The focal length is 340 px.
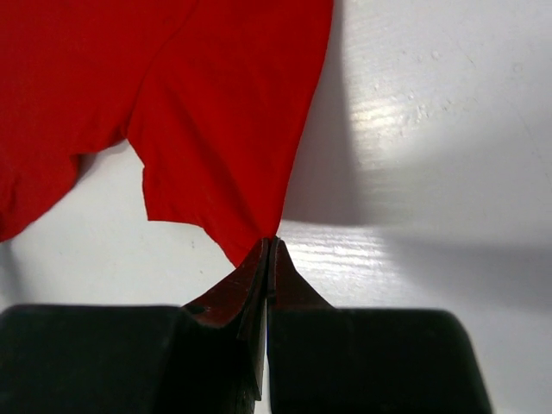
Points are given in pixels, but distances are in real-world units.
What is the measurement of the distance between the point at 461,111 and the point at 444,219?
5.0 cm

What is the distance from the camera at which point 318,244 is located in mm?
199

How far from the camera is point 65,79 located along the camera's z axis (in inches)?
12.32

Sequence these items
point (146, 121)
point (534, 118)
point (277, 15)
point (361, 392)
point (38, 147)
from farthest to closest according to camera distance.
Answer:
point (38, 147) > point (146, 121) > point (277, 15) > point (534, 118) > point (361, 392)

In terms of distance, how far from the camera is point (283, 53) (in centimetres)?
18.6

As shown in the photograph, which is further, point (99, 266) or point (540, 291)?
point (99, 266)

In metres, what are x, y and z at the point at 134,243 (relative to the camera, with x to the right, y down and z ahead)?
(-0.132, 0.034, 0.298)

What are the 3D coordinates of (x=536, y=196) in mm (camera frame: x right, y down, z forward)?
(106, -4, 140)

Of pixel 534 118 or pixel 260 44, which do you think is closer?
pixel 534 118

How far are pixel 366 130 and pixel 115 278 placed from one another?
0.905 feet

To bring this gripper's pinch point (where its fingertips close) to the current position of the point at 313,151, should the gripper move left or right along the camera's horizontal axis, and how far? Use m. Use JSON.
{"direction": "right", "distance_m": 0.022}

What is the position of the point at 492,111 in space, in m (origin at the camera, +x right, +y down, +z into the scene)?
(0.089, -0.040, 0.144)

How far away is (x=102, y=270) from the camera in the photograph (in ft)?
1.099

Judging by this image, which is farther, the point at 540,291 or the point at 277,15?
the point at 277,15

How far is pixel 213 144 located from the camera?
0.218 meters

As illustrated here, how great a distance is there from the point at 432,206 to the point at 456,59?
6.7 cm

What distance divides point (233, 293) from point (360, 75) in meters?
0.133

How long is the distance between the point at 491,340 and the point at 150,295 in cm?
25.7

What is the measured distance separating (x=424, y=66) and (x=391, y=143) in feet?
0.123

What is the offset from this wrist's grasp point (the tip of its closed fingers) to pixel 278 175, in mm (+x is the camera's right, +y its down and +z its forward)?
(2, -36, 48)

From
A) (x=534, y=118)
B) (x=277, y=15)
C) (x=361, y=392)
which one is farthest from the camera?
(x=277, y=15)

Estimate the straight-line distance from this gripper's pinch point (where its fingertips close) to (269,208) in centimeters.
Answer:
5.4

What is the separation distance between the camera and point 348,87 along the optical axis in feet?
0.575

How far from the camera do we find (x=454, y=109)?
0.151 metres

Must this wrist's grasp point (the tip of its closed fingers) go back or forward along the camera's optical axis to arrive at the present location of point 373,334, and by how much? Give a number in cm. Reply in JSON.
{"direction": "back", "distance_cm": 11.7}

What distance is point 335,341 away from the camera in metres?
0.032

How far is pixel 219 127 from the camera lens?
8.36 inches
